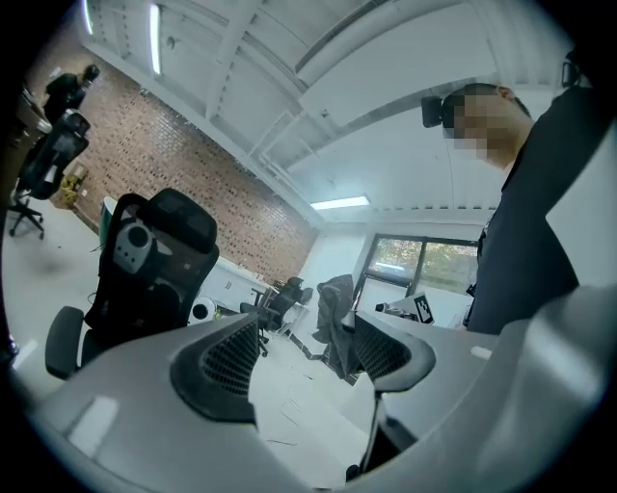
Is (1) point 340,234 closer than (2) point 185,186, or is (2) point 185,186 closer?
(2) point 185,186

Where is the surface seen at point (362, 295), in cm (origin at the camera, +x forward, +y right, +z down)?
(254.6, 98.1, 92.6)

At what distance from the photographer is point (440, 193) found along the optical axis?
154.8 cm

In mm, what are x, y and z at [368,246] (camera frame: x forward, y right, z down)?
(2753, 1173, 27)

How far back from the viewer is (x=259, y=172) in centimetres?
256.6

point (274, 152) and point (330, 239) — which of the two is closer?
point (274, 152)

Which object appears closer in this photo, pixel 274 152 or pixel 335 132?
pixel 335 132

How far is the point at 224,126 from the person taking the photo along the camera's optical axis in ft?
6.764

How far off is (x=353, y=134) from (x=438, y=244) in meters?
2.133

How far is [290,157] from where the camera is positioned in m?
2.327

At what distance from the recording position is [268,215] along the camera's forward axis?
285.8cm

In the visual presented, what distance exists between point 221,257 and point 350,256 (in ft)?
7.840

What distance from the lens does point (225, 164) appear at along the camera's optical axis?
2.218 m

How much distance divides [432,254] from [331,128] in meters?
2.426

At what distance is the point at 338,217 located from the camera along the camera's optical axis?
3.282m

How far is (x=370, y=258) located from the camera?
106.57 inches

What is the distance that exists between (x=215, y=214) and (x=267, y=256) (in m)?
1.289
